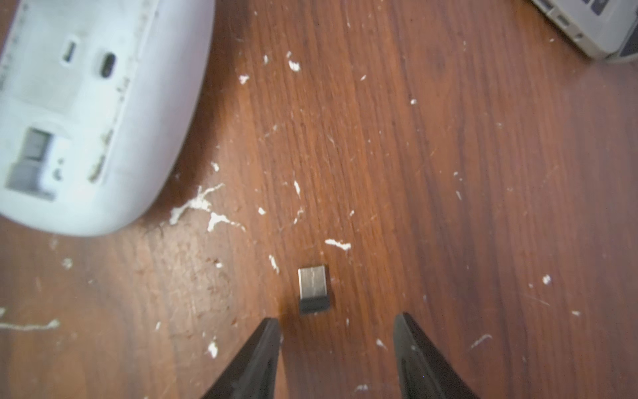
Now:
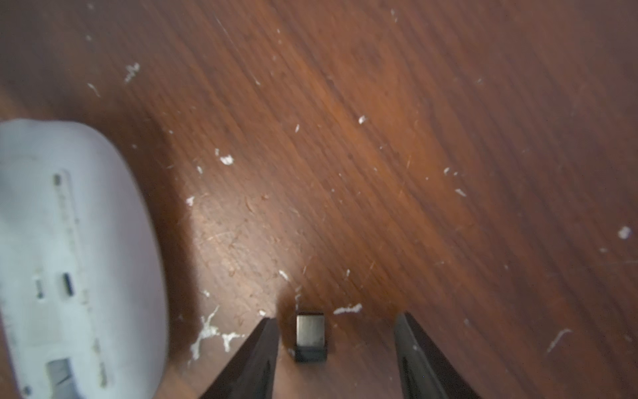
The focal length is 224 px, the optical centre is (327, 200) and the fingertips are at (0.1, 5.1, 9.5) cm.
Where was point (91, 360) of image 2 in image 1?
[92, 148]
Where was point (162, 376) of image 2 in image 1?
[142, 213]
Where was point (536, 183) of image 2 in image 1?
[508, 215]
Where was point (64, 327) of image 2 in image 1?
[78, 102]
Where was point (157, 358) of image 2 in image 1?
[152, 190]
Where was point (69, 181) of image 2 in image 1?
out of view
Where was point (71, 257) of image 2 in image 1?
[130, 41]
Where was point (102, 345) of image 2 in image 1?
[114, 140]
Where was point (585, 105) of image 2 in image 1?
[553, 180]
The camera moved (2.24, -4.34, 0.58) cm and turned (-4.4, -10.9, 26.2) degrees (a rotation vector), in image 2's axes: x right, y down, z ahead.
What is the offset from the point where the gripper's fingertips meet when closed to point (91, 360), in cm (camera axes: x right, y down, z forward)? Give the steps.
Same point in image 1: (92, 148)
Lens distortion: small, but non-square pixels can throw off triangulation
Depth: about 8.0 cm
Right of the camera: about -8.5 cm
Down from the camera: about 5.3 cm
Offset = (right, down, depth) - fingertips = (-8.5, 5.3, 8.0) - (0.1, 5.1, 9.5) = (-8.6, 0.2, -1.5) cm
Would the fingertips close on that exact spot? no
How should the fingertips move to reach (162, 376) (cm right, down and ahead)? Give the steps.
Same point in image 1: (142, 213)
Lens distortion: small, but non-square pixels can throw off triangulation
Depth: about 9.1 cm
Right of the camera: about -6.8 cm
Down from the camera: about 6.7 cm
Offset = (right, down, depth) - fingertips = (-6.8, 6.7, 9.1) - (0.1, 5.1, 9.5) = (-6.9, 1.6, -0.4) cm
Would the fingertips close on that exact spot? no
